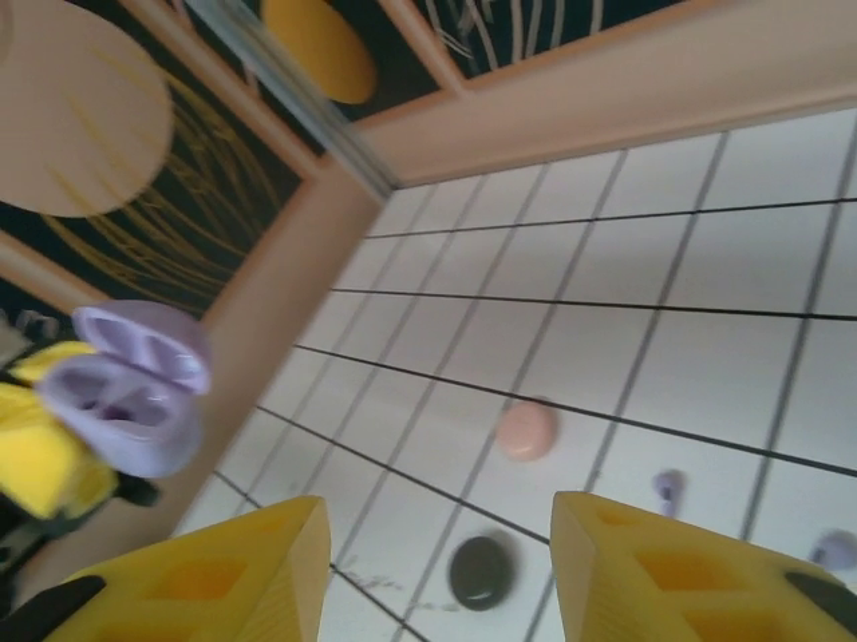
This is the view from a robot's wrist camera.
If the photo were rotated 180 degrees, would the pink round disc at x=528, y=424 be to the left or right of the lid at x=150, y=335?
=> left
If the image were flipped top-to-bottom, would the black round disc at x=480, y=569 lie to the right or left of the lid?
=> right
Would the pink round disc at x=528, y=424 need a longer hook than the lid to pull it in to the camera?
=> yes
